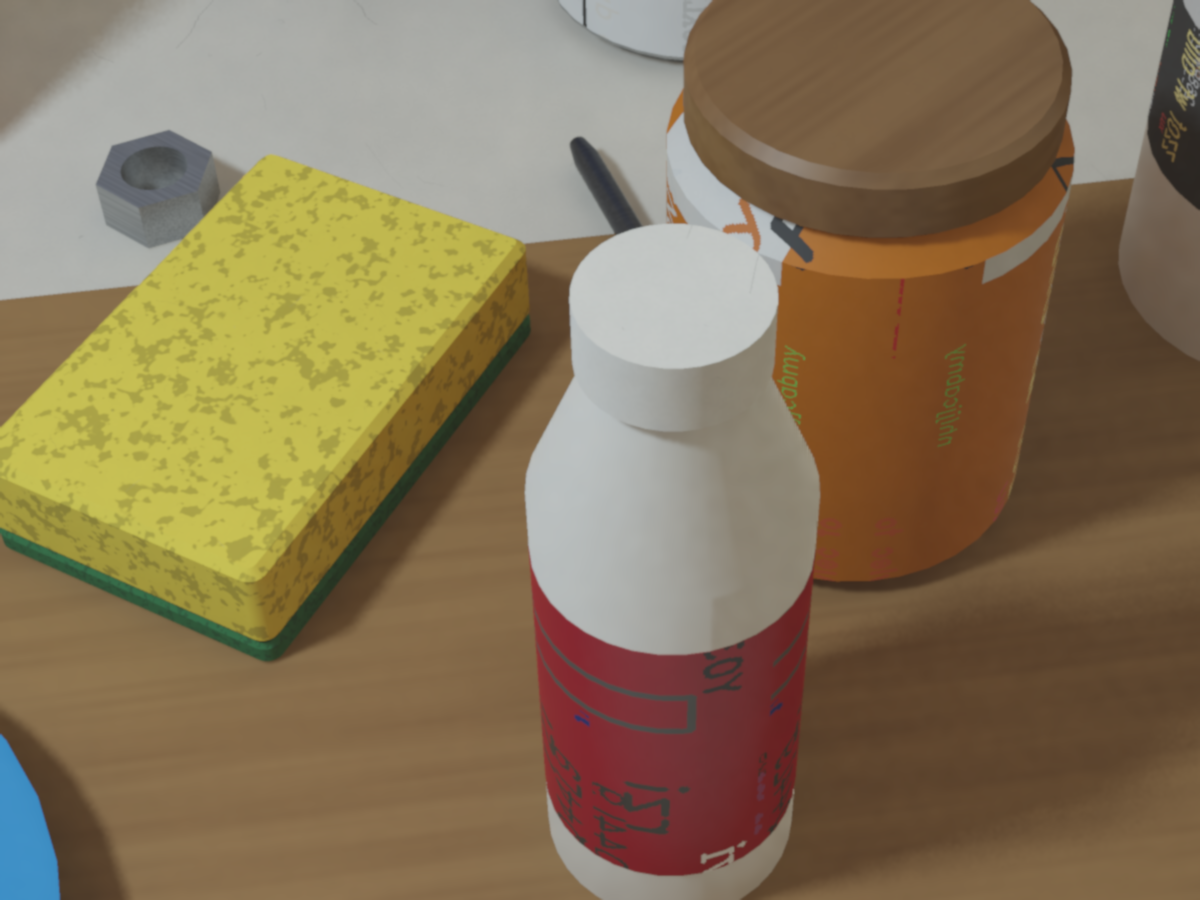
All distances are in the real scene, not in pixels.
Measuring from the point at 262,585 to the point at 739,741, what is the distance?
0.110 metres

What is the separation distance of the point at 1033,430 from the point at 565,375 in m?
0.106

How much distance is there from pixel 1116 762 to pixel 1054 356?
111 mm

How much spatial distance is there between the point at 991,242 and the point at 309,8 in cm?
27.2

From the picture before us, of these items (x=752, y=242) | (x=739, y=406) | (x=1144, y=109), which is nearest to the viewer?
(x=739, y=406)

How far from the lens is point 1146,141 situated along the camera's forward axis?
47.4 cm

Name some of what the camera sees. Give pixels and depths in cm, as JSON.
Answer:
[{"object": "nut", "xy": [157, 187], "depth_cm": 53.1}, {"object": "sponge", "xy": [262, 403], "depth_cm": 43.8}]

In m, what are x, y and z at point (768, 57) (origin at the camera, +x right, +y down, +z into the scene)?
(0.030, -0.071, 0.379)

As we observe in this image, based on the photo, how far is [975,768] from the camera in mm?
409

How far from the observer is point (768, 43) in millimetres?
382

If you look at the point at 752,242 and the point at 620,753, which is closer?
the point at 620,753

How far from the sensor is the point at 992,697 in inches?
16.53

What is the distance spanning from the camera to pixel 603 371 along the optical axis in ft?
0.977

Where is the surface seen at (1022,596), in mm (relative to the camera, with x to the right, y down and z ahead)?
(88, 31, 437)

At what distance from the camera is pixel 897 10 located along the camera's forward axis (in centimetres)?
38.8

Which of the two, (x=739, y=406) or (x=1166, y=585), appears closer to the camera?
(x=739, y=406)

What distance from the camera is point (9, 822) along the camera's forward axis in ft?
1.259

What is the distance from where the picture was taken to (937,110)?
0.368m
